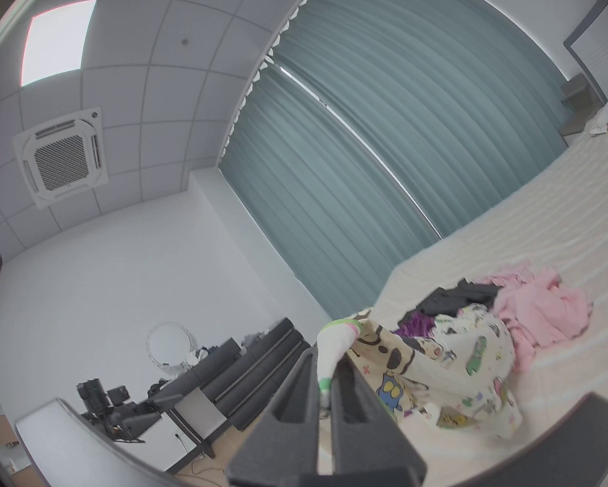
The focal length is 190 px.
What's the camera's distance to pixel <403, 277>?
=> 104.9 centimetres.
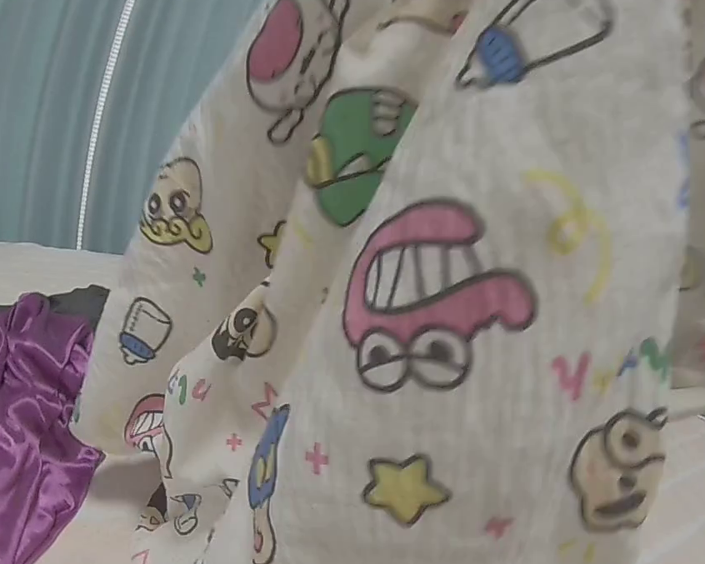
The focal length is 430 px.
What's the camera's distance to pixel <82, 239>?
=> 131.1 centimetres.
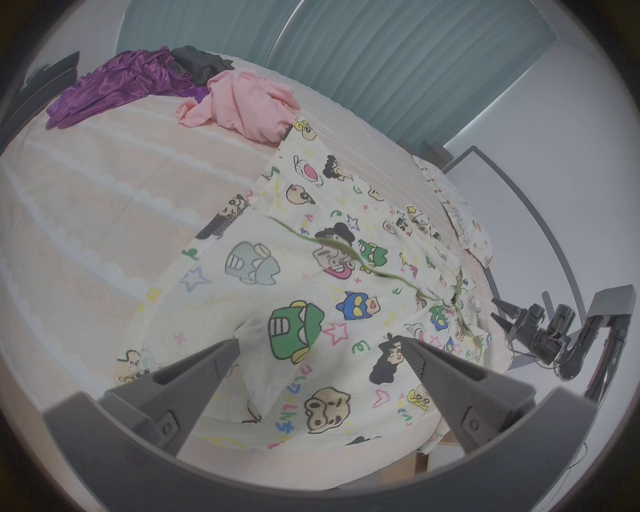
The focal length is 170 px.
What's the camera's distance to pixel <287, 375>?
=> 11.0 centimetres.
